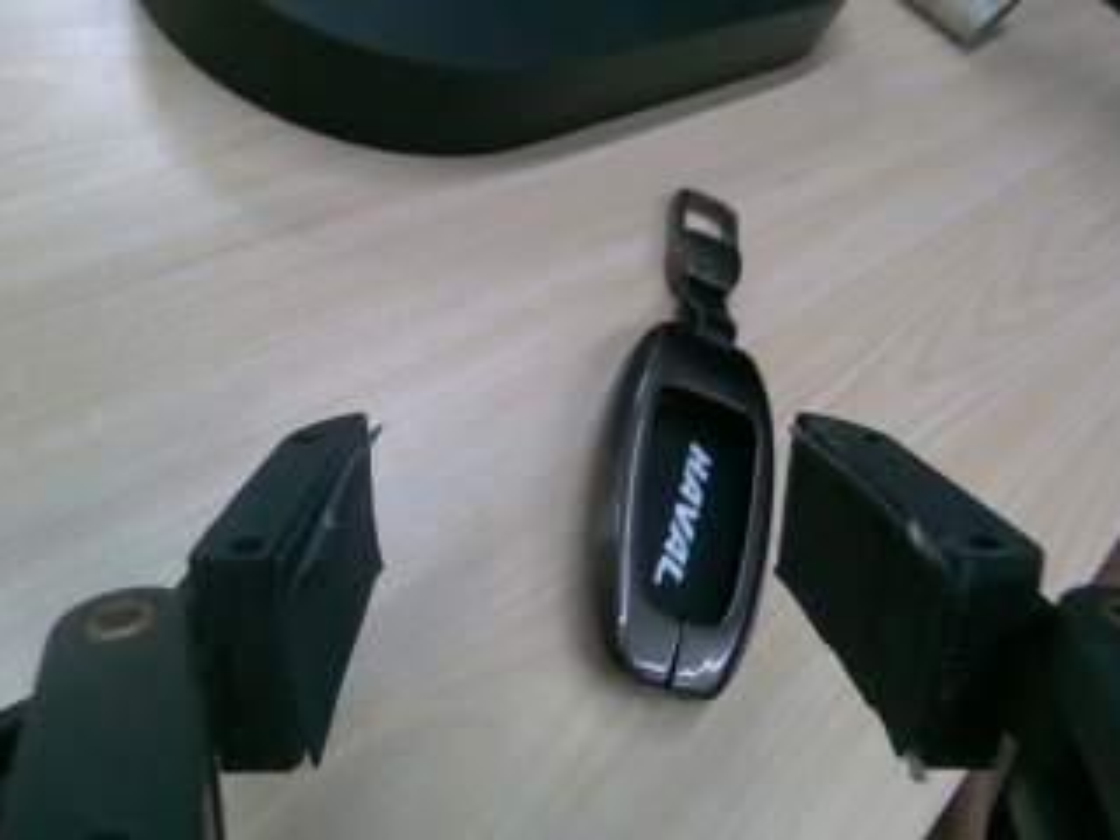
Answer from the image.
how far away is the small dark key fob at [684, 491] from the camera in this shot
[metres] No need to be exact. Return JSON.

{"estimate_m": 0.16}

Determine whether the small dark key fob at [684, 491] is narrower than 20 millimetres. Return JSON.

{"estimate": false}

